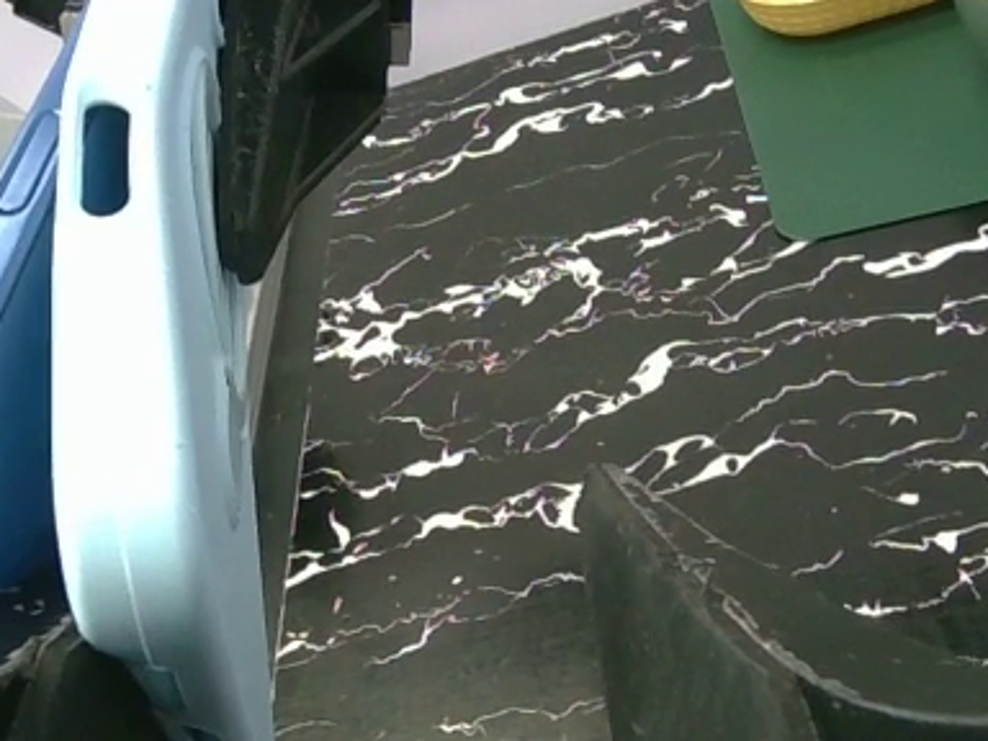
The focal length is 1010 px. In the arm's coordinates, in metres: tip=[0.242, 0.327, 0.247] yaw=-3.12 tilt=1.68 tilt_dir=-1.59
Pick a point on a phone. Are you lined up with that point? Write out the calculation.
Phone: pixel (153, 436)
Spot straight below the gripper: (399, 481)
Gap right in the image ≈ -0.001 m
Gap up in the image ≈ -0.040 m (measured parallel to the ground, though from here the point appears above the landing spot)
Image right, in the arm's axes = (cos(yaw), sin(yaw)) = (cos(-3.12), sin(-3.12)) = (-1.000, -0.022)
Image up, in the arm's axes = (-sin(yaw), cos(yaw)) = (0.022, -1.000)
Move = gap right × image right + gap up × image up = -0.001 × (-1.000, -0.022) + (-0.040) × (0.022, -1.000) = (0.000, 0.040) m
Target = tip + move = (0.242, 0.327) + (0.000, 0.040) = (0.242, 0.367) m
Distance to move = √(0.000² + 0.040²) = 0.040 m
Lined up (within 0.02 m)? 0.040 ≥ 0.02, so no
